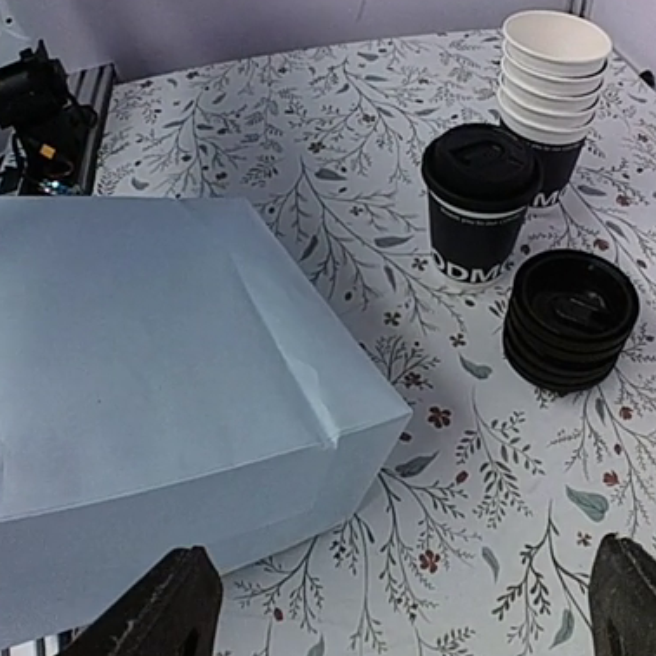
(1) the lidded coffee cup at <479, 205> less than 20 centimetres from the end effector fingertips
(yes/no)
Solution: No.
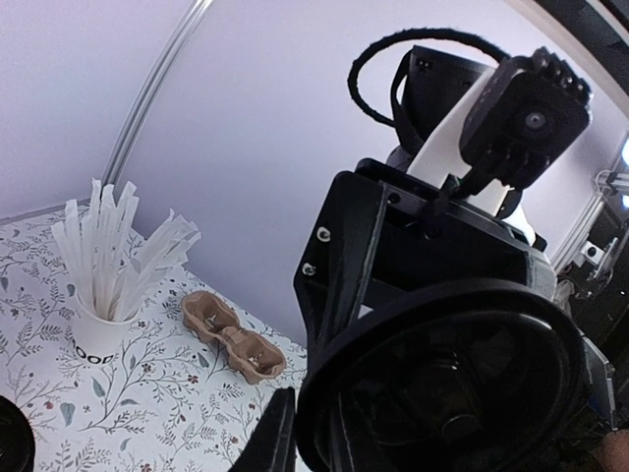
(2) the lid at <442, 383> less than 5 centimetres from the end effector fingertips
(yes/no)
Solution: Yes.
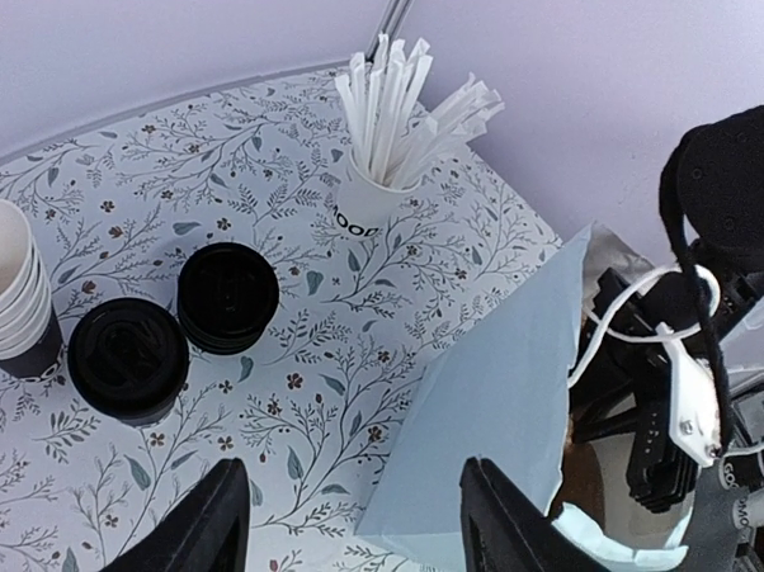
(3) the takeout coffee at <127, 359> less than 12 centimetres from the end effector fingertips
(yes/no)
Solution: No.
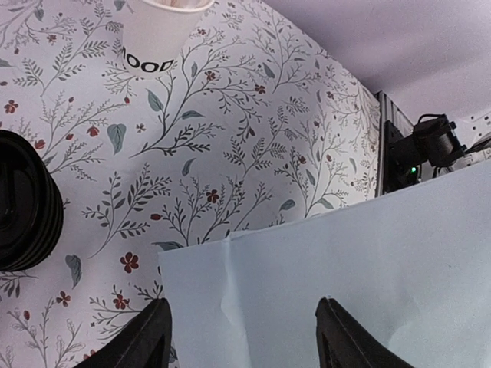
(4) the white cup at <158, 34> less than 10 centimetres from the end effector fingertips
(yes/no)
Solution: No.
